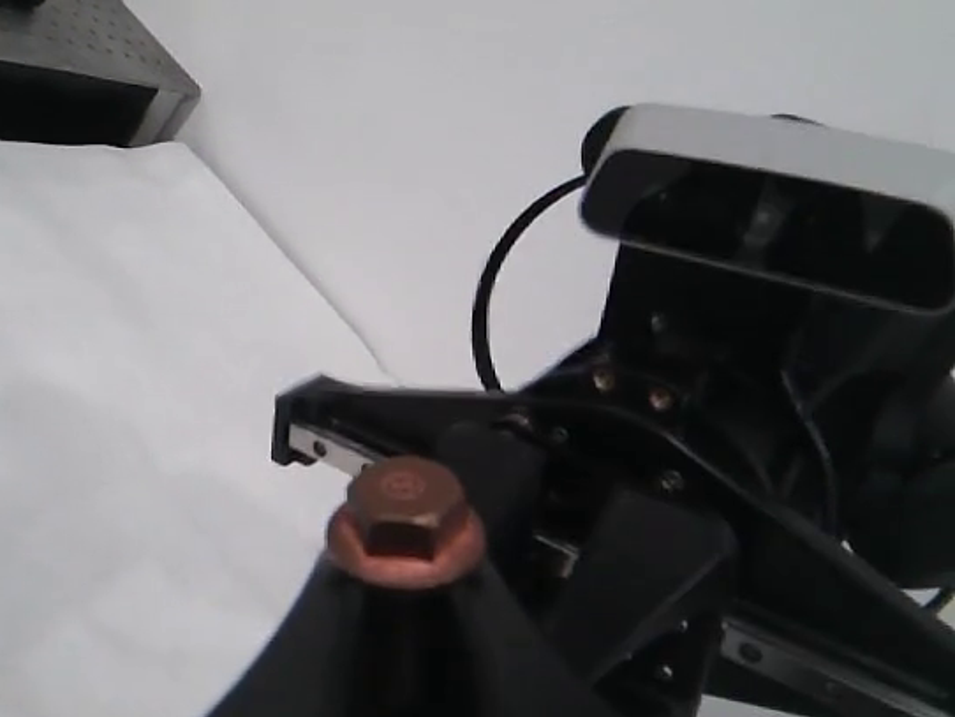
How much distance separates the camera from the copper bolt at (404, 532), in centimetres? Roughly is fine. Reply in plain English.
Along the camera's viewing axis, the copper bolt at (404, 532) is 10 cm out.
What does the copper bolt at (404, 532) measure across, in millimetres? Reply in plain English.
To fit around the copper bolt at (404, 532), the fingers should spread 17 mm.
